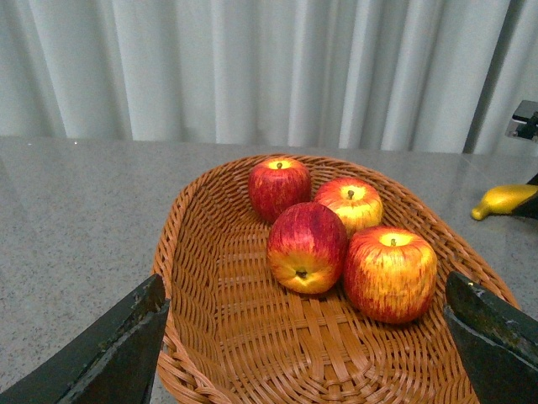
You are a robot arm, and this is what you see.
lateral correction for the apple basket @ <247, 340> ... left
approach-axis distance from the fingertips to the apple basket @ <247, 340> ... 86 mm
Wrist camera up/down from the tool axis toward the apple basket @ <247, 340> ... down
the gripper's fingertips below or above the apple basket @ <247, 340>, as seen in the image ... above
